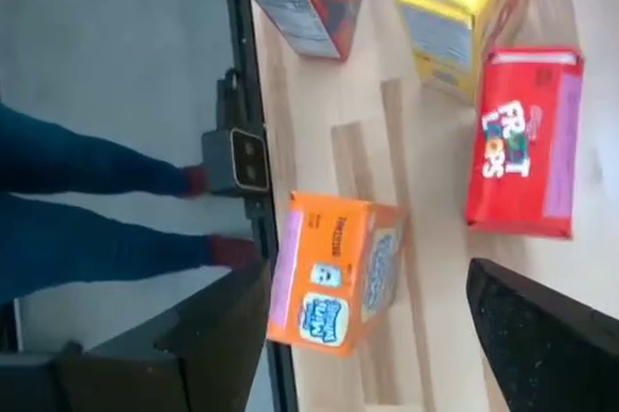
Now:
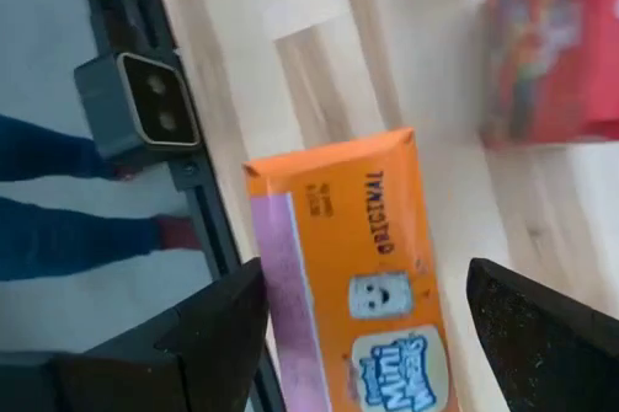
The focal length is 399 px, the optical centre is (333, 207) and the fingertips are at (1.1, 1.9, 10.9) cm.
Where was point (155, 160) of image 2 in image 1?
[235, 195]
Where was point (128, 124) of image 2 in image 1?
[230, 173]
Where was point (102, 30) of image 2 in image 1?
[222, 111]
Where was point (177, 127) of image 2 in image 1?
[256, 176]
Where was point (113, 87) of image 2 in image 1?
[225, 150]
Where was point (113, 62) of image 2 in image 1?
[227, 134]
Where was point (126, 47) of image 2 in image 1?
[234, 123]
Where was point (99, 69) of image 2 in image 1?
[217, 137]
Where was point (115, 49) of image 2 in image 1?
[228, 125]
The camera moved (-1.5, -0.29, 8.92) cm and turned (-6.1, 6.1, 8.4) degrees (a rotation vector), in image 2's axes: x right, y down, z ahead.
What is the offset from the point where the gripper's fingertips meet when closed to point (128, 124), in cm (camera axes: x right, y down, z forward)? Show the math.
In image 1: (230, 173)
Lens distortion: small
Corrected for the turn = (230, 173) rotated by (6.1, -6.1, -8.4) degrees = (174, 147)
Disparity in x = 174 - 128 = 46 px
Pixels from centre = 174 - 333 = -159 px
Depth = (focal length * move right - pixels from centre * move ahead) / disparity = (399 * (-1.5) - (-159) * 8.92) / 46 = (-598.5 - (-1418.28)) / 46 = 819.78 / 46 = 17.8 cm
Right of the camera = (x - centre x) * depth / focal length = (128 - 333) * 17.8 / 399 = -9.1 cm
Down from the camera = (y - centre y) * depth / focal length = (124 - 207) * 17.8 / 399 = -3.7 cm
Offset = (right, down, depth) - fingertips = (-9.1, -3.7, 17.8) - (1.1, 1.9, 10.9) = (-10.2, -5.6, 6.9) cm
Between the fingers? no
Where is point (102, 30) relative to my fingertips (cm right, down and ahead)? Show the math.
In image 1: (222, 111)
Lens distortion: small
Corrected for the turn = (222, 111) rotated by (6.1, -6.1, -8.4) degrees = (153, 82)
Disparity in y = 82 - 30 = 52 px
Pixels from centre = 82 - 207 = -125 px
Depth = (focal length * move down - pixels from centre * move ahead) / disparity = (399 * (-0.29) - (-125) * 8.92) / 52 = (-115.71 - (-1115)) / 52 = 999.29 / 52 = 19.2 cm
Right of the camera: about -11.3 cm
Down from the camera: about -8.7 cm
Offset = (right, down, depth) - fingertips = (-11.3, -8.7, 19.2) - (1.1, 1.9, 10.9) = (-12.4, -10.6, 8.3) cm
Between the fingers? no
